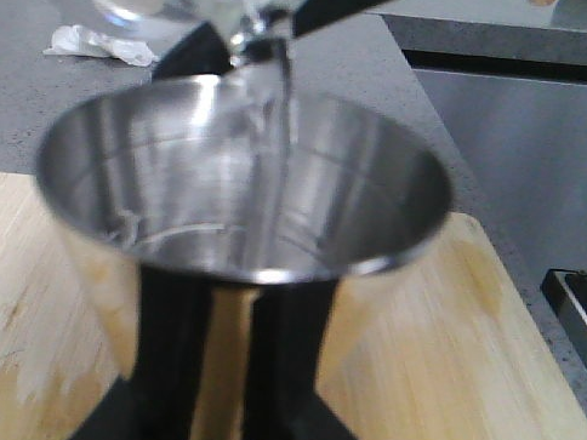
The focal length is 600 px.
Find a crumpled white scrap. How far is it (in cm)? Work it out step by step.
Location: (96, 43)
Edges: (51, 38), (152, 51)
Span in pixels = sqrt((152 - 51)**2 + (51 - 38)**2) = 102 px
Physical span ~ 8.6 cm
Depth = focal length * physical span / span in pixels = 600 * 8.6 / 102 = 50.6 cm
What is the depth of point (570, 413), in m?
0.204
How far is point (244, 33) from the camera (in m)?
0.083
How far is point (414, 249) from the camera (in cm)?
6.2
